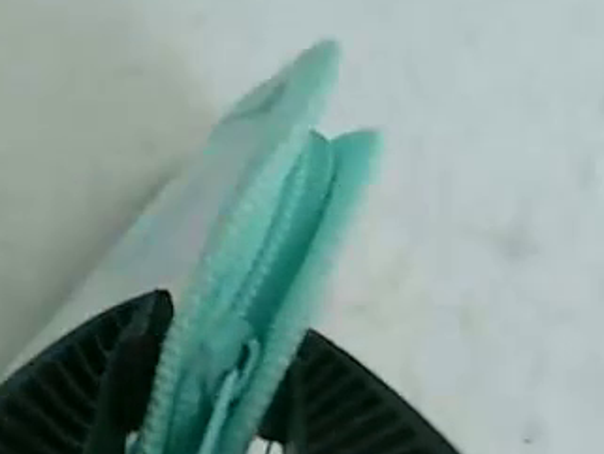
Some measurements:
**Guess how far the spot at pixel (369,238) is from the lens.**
32.7 cm.

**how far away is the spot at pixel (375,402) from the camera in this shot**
11.3 cm.

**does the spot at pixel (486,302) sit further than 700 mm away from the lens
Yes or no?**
No.

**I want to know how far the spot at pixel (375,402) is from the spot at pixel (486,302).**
22.0 cm.

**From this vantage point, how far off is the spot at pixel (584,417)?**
32.0 cm.

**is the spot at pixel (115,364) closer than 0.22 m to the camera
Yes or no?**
Yes.

